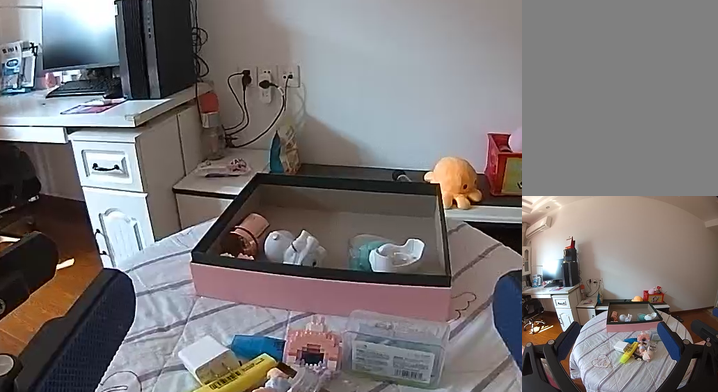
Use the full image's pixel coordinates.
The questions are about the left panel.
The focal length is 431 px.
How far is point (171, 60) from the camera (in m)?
1.472
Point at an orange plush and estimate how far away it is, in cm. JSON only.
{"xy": [455, 181], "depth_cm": 131.4}
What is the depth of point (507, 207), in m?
1.298
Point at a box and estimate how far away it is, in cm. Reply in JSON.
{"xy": [319, 292], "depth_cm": 42.8}
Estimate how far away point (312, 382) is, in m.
0.302
